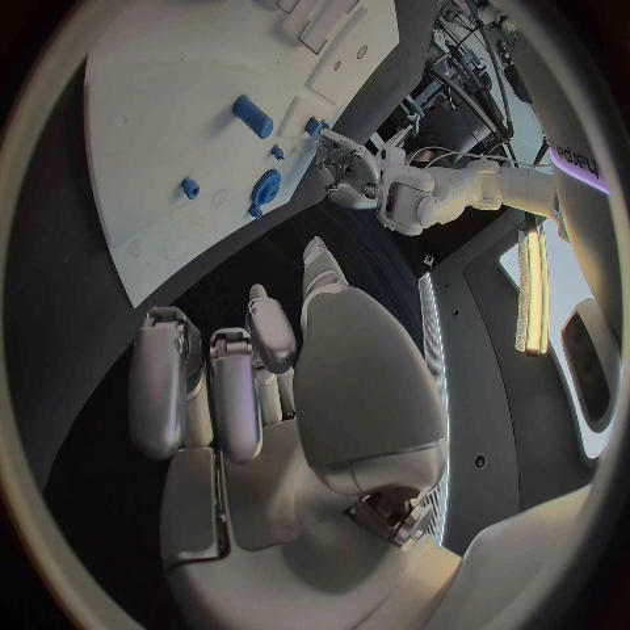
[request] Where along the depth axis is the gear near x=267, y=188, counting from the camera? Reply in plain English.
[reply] It's 10.2 inches away.
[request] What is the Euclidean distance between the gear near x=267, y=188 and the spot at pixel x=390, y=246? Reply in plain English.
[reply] I get 91.4 inches.
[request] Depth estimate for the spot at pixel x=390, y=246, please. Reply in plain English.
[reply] The depth is 86.2 inches.
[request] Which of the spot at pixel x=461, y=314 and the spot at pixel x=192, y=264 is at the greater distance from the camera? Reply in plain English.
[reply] The more distant is the spot at pixel x=461, y=314.
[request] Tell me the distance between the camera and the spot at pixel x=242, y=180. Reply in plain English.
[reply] Approximately 8.2 inches.
